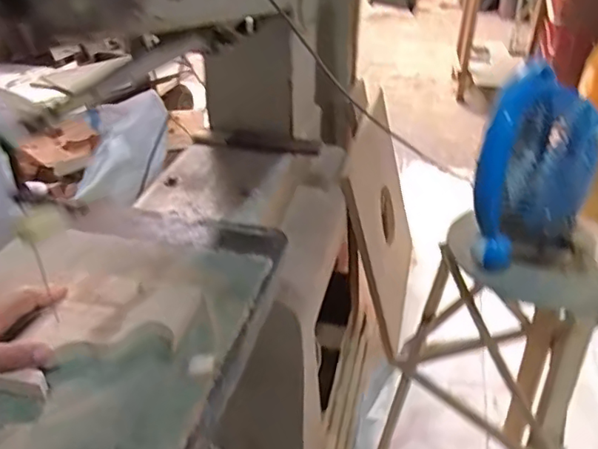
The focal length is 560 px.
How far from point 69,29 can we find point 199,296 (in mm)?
300

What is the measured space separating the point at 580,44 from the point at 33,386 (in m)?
2.14

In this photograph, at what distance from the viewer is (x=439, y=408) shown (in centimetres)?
127.9

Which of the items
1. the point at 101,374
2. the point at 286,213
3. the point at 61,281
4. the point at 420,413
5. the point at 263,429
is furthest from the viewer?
the point at 420,413

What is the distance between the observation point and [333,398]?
4.070 ft

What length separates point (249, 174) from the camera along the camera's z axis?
975mm

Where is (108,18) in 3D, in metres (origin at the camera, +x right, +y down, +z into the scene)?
(-0.164, -0.177, 0.491)

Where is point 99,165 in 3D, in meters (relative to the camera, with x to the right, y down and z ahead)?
(-0.394, -0.117, 1.127)

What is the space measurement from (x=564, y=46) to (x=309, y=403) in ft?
5.56

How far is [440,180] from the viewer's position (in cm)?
252.9

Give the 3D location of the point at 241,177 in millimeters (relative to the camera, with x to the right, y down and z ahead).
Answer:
(-99, -82, 974)

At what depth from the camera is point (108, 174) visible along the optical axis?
3.600 feet

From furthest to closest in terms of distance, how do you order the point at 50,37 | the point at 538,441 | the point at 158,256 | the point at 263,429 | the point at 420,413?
1. the point at 420,413
2. the point at 263,429
3. the point at 538,441
4. the point at 158,256
5. the point at 50,37

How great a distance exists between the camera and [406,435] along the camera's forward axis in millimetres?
1235

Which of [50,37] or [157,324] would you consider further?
[157,324]

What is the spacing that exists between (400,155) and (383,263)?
1089 millimetres

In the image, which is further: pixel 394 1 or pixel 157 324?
pixel 394 1

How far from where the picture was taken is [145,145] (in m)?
1.12

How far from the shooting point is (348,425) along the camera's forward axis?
1244mm

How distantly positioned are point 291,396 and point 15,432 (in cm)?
72.0

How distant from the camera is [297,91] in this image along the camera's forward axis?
1.11 m

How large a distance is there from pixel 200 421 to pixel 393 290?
1.07m

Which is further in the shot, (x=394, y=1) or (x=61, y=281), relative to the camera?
(x=394, y=1)
